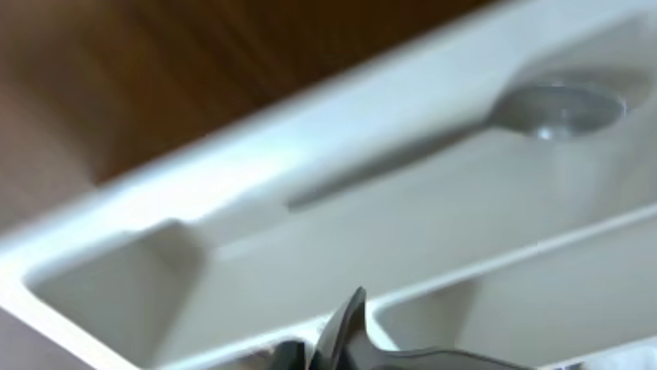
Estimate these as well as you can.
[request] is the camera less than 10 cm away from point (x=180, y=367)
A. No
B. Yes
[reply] A. No
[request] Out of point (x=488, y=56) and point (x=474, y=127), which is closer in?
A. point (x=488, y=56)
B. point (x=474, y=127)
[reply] A. point (x=488, y=56)
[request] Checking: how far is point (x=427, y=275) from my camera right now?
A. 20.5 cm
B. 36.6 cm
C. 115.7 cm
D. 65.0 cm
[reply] A. 20.5 cm
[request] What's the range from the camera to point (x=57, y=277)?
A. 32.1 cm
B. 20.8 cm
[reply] B. 20.8 cm
